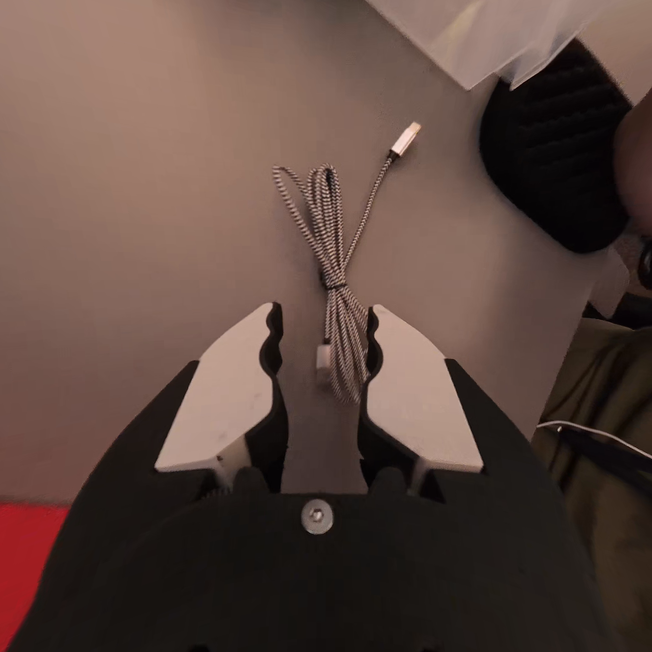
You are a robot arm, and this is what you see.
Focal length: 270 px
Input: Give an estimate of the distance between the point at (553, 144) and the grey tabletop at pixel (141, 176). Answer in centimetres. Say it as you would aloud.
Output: thirty-one centimetres
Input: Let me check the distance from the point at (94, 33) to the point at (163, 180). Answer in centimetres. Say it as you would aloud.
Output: eight centimetres
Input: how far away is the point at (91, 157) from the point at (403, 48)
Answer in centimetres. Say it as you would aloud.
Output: twenty-two centimetres
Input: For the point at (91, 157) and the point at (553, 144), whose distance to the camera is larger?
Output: the point at (553, 144)
